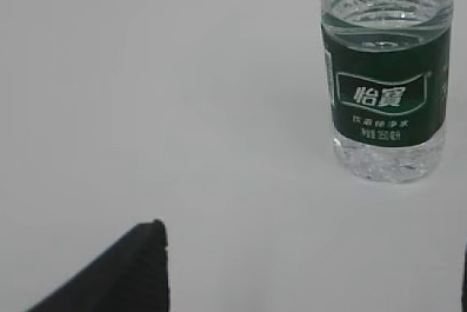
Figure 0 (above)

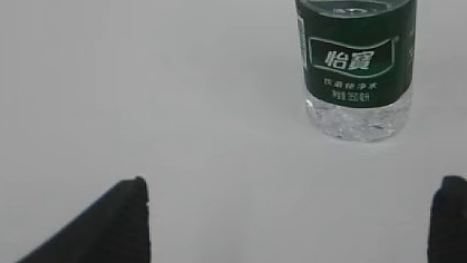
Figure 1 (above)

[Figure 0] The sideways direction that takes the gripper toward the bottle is right.
